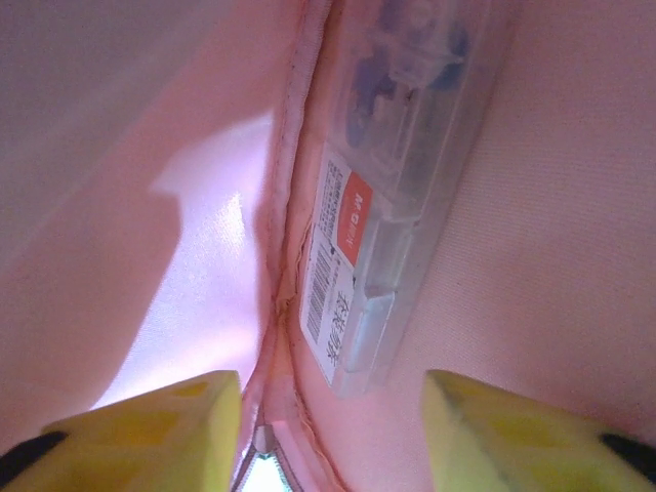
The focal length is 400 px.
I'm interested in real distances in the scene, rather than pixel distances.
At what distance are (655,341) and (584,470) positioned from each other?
0.079 feet

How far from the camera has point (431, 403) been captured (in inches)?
3.41

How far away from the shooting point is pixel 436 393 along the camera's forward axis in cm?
8.3

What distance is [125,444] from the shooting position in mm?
63

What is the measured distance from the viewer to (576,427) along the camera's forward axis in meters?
0.07

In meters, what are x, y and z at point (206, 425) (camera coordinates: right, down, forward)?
(-0.021, 0.032, 0.071)

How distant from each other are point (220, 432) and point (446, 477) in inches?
1.77

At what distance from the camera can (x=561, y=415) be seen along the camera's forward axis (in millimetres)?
69

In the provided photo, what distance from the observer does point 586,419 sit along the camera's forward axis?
0.223 ft

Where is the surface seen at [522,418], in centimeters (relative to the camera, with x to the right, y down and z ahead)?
(3.4, 3.0, 7.0)

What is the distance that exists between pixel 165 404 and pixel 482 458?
0.180 feet

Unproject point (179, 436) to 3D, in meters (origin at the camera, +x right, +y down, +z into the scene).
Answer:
(-0.023, 0.030, 0.063)

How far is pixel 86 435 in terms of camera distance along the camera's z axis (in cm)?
6.4

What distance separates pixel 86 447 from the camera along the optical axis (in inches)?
2.38

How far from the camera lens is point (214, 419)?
0.248 feet
